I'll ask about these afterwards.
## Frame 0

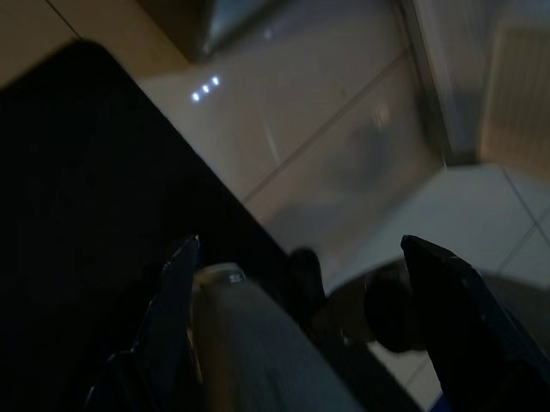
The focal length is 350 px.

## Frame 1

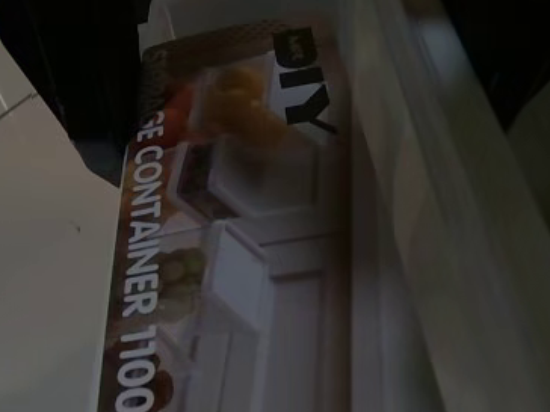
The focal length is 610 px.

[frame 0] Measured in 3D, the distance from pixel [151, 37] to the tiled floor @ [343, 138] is 0.41 m.
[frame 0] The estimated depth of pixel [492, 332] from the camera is 0.07 m.
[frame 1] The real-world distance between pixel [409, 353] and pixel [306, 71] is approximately 0.05 m.
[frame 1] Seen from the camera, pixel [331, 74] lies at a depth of 0.10 m.
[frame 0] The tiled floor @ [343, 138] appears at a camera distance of 0.73 m.
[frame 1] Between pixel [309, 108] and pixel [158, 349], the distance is 0.04 m.
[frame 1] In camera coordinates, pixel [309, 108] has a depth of 0.10 m.
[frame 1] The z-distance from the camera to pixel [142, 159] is 0.09 m.
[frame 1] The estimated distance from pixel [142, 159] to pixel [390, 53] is 0.04 m.
